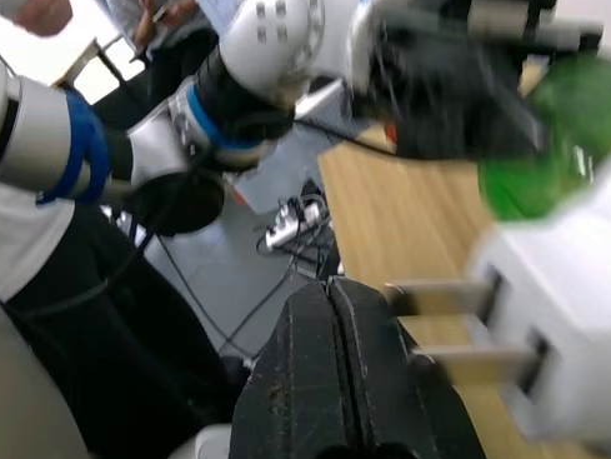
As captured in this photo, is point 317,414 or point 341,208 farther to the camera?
point 341,208

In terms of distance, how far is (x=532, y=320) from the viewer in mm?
76

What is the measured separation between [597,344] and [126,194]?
0.304 metres

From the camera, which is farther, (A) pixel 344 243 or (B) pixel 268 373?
(A) pixel 344 243

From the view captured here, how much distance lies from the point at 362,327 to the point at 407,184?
520 mm

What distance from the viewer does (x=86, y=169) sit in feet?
0.982

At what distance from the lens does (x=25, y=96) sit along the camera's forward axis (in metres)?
0.270

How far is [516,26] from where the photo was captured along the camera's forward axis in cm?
14.8

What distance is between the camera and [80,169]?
0.969ft

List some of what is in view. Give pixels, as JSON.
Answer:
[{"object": "heater", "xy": [600, 320]}]

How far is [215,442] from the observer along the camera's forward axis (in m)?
0.445

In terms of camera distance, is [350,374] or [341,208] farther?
[341,208]

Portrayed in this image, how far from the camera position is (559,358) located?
7.3cm

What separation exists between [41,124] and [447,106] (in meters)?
0.234

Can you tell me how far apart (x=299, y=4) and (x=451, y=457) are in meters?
0.239

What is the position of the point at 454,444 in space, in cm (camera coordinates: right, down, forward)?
(1.8, 2.7, 5.9)

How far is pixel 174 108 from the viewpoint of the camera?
0.312 meters

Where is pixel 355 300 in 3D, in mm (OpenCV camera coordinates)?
(8, 12, 78)
